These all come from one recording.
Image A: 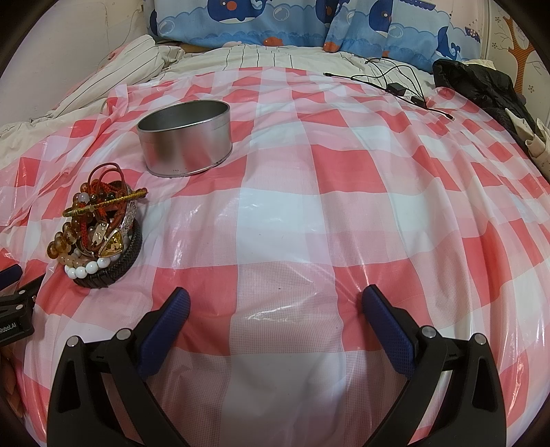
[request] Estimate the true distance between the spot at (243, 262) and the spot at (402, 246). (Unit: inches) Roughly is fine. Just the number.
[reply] 4
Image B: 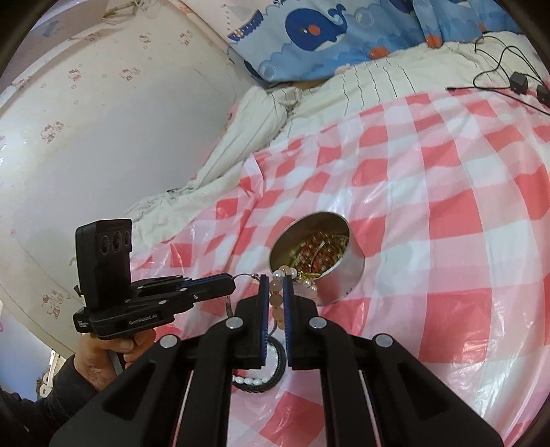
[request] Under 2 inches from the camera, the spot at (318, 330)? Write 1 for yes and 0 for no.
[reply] 0
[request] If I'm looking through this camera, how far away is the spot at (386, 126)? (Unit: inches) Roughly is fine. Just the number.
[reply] 13
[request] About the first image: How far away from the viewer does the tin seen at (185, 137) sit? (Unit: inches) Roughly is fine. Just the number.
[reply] 6
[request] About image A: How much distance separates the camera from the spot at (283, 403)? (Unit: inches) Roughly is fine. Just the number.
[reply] 3
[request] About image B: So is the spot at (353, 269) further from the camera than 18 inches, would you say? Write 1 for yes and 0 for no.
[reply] 0
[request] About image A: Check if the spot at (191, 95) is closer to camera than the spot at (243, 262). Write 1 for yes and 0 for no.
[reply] 0
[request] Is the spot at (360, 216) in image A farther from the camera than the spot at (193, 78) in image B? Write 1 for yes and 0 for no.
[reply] 0
